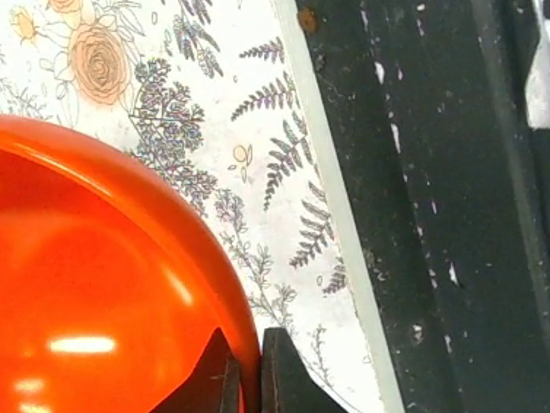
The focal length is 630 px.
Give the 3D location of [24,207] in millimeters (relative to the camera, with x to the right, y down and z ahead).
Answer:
(-63, 1, 157)

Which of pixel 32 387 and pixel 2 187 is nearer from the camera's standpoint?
pixel 2 187

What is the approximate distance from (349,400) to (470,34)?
17.7cm

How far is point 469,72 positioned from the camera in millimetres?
220

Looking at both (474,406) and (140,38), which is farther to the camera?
(140,38)

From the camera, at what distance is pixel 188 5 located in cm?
27.4

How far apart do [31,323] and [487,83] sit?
165 mm

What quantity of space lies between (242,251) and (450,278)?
0.335ft

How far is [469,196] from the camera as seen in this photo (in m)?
0.234

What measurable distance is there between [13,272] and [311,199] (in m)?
0.139

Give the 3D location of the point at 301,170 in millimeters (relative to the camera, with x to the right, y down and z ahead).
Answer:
(11, -15, 271)

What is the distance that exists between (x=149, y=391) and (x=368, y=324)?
13.6 cm

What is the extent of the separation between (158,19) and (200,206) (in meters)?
0.088

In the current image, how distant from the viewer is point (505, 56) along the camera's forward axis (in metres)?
0.212

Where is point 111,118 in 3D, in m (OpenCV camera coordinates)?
(-0.083, -0.044, 0.323)

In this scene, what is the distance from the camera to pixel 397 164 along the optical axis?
0.813 ft

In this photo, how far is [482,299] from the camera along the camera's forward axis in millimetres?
245

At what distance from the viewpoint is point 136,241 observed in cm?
15.8

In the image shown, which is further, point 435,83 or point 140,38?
point 140,38

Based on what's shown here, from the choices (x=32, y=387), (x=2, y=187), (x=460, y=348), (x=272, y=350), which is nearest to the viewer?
(x=272, y=350)

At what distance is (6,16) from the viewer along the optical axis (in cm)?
34.0

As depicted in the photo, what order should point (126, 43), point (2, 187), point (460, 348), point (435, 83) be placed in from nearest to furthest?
point (2, 187) → point (435, 83) → point (460, 348) → point (126, 43)

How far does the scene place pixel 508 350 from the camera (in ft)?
0.806
